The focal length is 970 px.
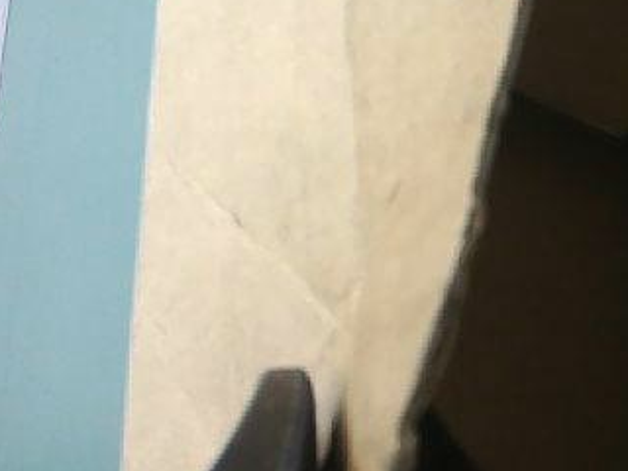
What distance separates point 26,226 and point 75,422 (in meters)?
0.128

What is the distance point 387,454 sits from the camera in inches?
3.23

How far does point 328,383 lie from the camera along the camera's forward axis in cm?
10.4

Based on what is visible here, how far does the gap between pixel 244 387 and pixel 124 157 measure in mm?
353

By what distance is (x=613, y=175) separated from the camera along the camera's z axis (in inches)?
10.15

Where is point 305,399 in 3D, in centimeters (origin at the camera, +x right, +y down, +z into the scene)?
(-0.1, 1.7, 10.5)

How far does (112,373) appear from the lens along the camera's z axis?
0.439 meters

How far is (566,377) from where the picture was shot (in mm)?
237

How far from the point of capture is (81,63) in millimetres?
520

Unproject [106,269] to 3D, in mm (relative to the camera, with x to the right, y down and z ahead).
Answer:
(-97, 16, 460)

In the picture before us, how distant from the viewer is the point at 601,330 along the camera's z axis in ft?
0.814

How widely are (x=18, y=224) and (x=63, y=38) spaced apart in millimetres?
107

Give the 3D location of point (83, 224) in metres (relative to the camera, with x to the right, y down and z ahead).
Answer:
(-0.114, -0.006, 0.484)

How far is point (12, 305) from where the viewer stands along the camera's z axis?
1.695 ft

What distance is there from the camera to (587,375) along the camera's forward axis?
0.797 ft
